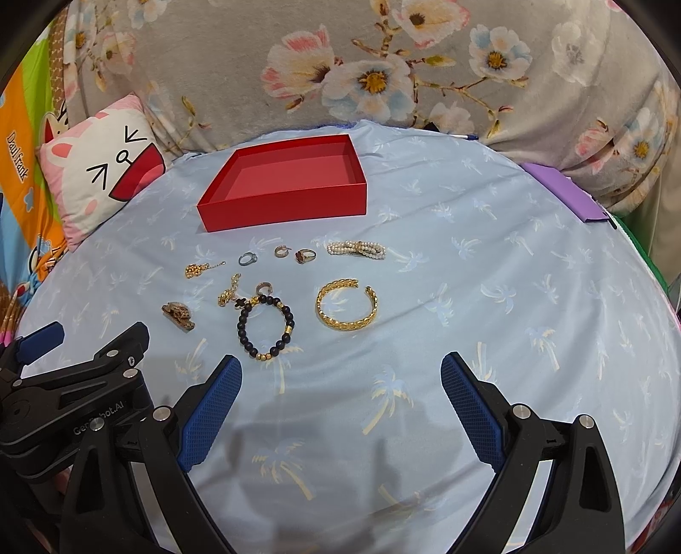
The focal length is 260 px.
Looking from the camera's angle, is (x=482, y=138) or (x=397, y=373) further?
(x=482, y=138)

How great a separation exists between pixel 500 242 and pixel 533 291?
0.297 feet

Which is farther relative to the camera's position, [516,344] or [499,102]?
[499,102]

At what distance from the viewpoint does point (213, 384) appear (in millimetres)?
85

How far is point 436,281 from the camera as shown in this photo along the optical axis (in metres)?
0.271

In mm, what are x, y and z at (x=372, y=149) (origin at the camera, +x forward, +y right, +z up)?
(496, 62, 285)

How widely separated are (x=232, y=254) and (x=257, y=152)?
0.298 metres

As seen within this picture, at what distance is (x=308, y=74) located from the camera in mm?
460

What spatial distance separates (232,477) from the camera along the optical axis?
0.146m

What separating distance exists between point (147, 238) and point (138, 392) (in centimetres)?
40.7

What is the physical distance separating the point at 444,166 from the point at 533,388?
1.399 feet

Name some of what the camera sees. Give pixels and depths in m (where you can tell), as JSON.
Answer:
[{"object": "cat cushion", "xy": [102, 171]}, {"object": "gold cuff", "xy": [347, 305], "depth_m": 0.256}, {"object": "black bead bracelet", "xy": [266, 326]}, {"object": "red box", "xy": [294, 183]}, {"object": "pearl bracelet", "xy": [356, 249]}, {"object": "gold chain", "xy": [198, 269]}]

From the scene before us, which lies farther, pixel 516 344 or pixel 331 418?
pixel 516 344

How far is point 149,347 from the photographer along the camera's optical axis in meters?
0.224

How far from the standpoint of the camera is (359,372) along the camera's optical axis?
20.7 cm

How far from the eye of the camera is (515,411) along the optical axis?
0.211 feet

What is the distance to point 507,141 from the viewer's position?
51.0cm

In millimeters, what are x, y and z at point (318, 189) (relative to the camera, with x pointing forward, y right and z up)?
(324, -30, 125)
